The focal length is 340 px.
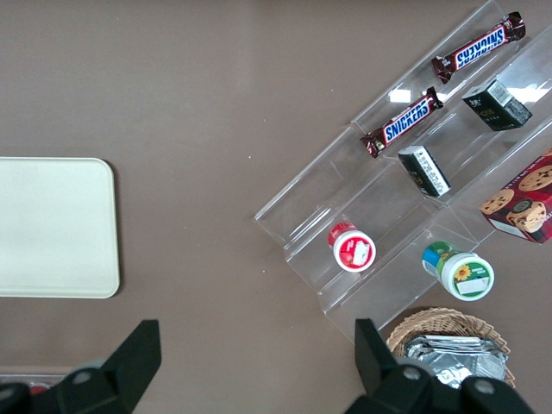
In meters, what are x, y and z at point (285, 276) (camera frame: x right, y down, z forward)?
(0.008, 0.131, 0.623)

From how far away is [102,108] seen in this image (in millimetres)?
590

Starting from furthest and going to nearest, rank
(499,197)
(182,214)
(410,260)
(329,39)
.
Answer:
(182,214) → (329,39) → (410,260) → (499,197)

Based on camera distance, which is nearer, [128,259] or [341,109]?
[341,109]

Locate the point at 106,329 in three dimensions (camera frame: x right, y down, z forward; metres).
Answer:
(-0.330, 0.237, 0.651)

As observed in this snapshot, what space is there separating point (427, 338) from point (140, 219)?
541mm

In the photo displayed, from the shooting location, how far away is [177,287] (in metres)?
0.634

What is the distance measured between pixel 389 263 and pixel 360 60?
1.093 ft

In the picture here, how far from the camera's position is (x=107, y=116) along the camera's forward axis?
1.940ft

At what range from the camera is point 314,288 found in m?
0.614

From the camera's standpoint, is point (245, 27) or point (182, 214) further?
point (182, 214)

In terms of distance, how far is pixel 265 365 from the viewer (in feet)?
2.143

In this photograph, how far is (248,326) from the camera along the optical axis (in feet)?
2.101

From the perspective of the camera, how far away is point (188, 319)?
64.3cm

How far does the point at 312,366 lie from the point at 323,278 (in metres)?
0.185

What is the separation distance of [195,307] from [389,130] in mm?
459

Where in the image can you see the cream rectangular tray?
(51, 227)

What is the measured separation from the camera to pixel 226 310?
637mm
